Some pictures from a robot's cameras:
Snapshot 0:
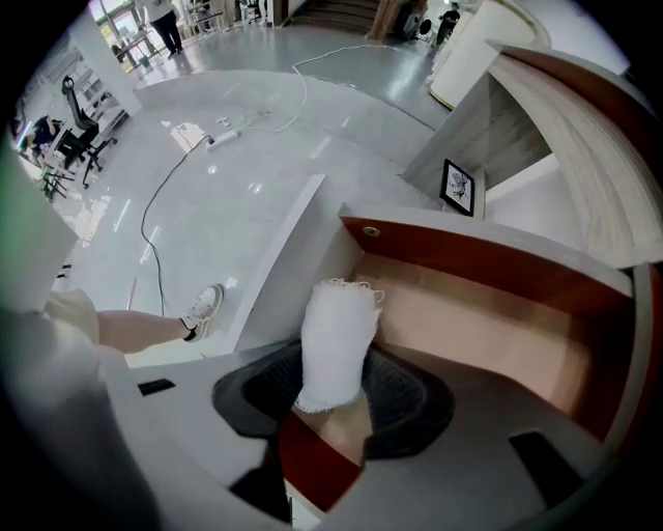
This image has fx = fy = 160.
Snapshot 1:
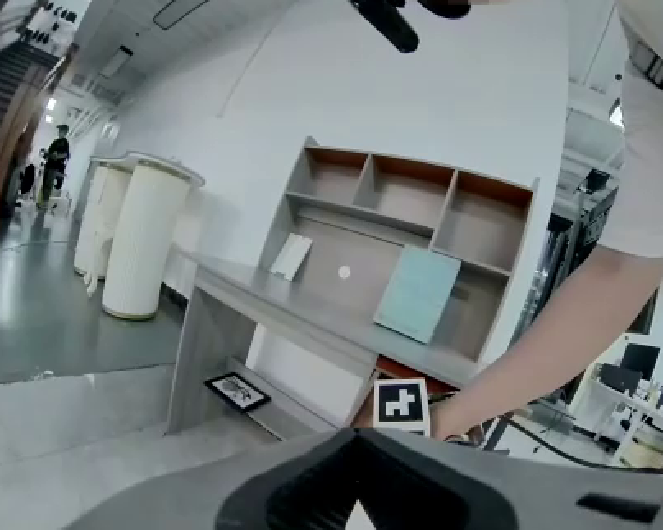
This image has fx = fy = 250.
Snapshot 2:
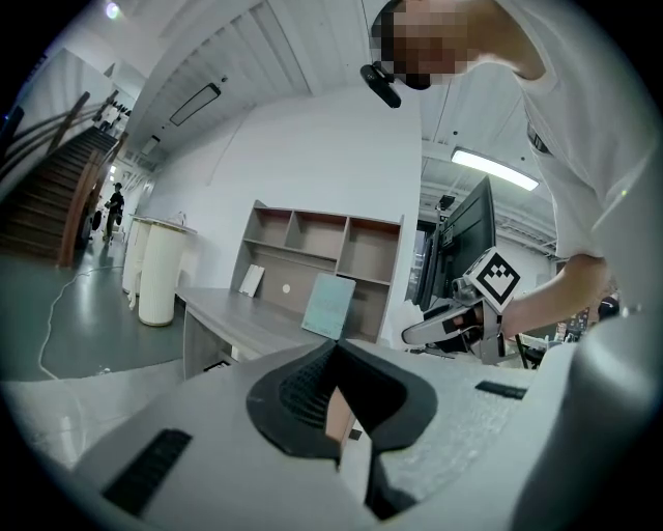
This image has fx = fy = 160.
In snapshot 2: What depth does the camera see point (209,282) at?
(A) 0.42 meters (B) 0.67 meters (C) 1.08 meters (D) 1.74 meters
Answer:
C
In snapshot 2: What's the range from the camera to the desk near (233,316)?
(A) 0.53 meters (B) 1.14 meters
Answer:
A
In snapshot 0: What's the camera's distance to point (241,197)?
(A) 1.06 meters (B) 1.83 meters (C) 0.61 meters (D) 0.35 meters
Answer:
C
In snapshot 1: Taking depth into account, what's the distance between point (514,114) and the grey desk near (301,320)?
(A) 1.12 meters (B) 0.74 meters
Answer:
A
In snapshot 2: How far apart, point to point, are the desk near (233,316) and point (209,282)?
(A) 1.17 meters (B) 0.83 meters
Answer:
B
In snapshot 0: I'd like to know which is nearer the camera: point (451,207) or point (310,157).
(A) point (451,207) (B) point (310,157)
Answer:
A
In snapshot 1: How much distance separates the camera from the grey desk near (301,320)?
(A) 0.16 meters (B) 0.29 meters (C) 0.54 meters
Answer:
C
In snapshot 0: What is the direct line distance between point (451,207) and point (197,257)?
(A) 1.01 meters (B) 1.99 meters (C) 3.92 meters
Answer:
A
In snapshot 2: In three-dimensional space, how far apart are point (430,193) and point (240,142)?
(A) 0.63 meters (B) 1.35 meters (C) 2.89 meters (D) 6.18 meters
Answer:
C
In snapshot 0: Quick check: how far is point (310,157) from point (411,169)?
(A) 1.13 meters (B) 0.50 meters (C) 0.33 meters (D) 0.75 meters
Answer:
B
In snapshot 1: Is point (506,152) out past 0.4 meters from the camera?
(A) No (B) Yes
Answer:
B
